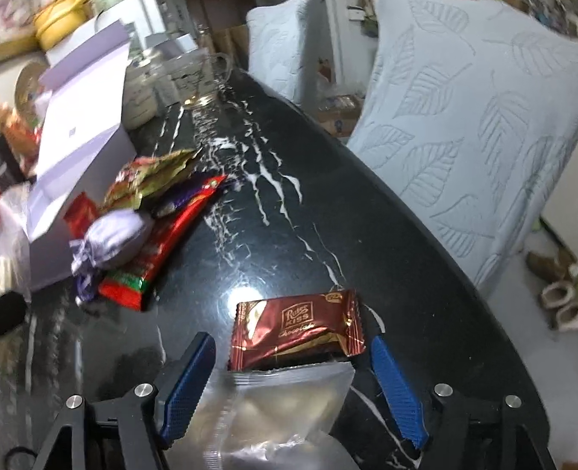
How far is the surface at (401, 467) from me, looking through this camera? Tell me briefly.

Relative to the camera, the surface at (401, 467) sits at a depth of 7.3 cm.

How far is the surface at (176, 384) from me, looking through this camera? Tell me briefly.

Relative to the camera, the surface at (176, 384) sits at a depth of 6.9 cm.

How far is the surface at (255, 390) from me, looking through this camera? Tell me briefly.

Relative to the camera, the surface at (255, 390) sits at a depth of 10.7 cm.

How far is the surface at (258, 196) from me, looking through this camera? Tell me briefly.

Relative to the camera, the surface at (258, 196) sits at a depth of 20.9 cm.

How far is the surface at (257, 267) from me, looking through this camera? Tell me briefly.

Relative to the camera, the surface at (257, 267) sits at a depth of 16.2 cm.

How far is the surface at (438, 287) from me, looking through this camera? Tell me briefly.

Relative to the camera, the surface at (438, 287) sits at a depth of 13.1 cm.

